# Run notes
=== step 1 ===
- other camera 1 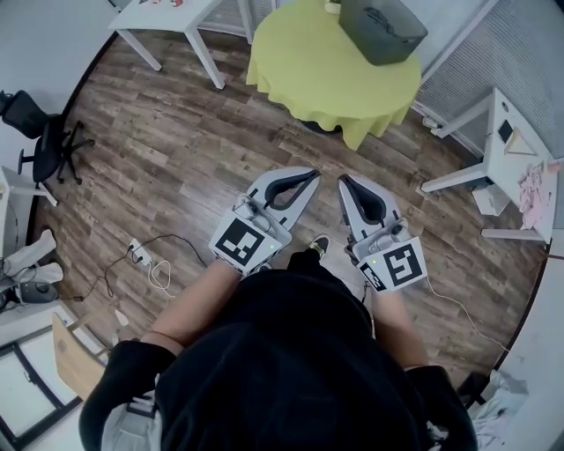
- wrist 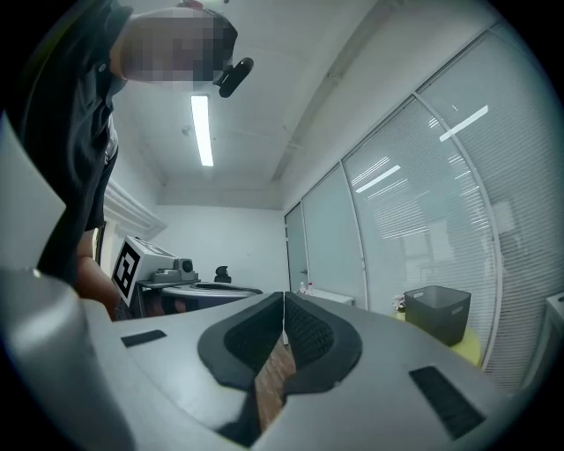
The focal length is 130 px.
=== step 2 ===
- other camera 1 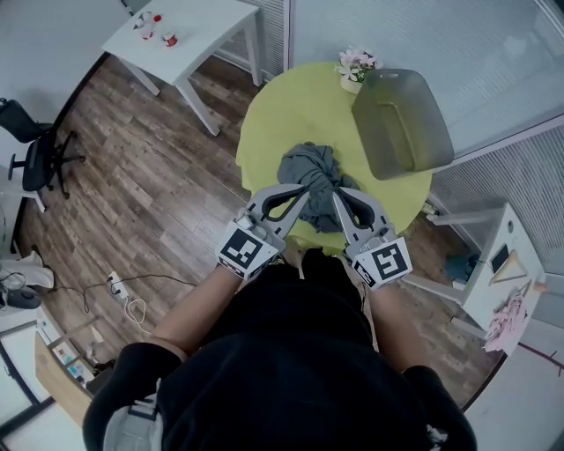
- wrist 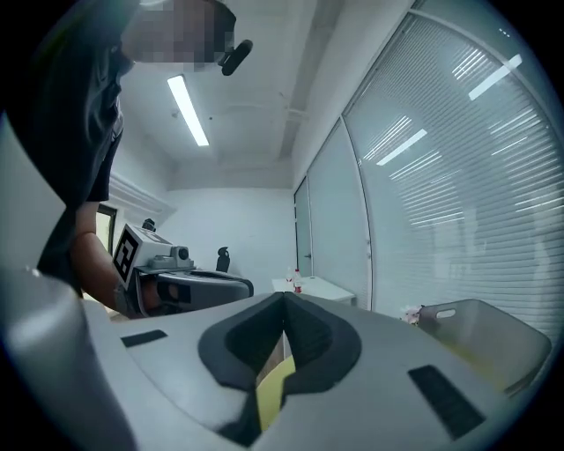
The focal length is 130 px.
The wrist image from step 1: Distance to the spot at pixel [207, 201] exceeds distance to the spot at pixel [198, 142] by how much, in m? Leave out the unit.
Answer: 1.33
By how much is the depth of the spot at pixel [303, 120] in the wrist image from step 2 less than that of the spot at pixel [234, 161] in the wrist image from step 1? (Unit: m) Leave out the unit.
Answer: 0.75
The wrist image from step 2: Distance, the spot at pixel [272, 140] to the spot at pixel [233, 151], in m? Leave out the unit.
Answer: 1.02
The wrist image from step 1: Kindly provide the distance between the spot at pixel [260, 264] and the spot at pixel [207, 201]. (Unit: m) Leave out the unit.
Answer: 1.85
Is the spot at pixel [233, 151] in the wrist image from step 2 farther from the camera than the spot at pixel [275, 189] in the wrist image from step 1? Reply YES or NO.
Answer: NO
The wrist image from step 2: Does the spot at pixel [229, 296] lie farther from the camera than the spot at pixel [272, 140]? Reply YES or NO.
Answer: NO
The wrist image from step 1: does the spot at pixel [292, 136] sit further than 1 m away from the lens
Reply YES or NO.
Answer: YES
